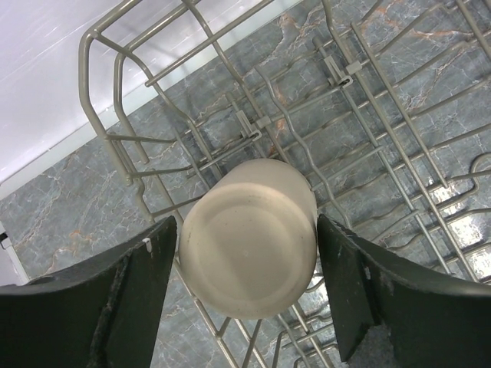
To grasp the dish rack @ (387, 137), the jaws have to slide right.
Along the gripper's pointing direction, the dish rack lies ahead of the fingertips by eleven centimetres.
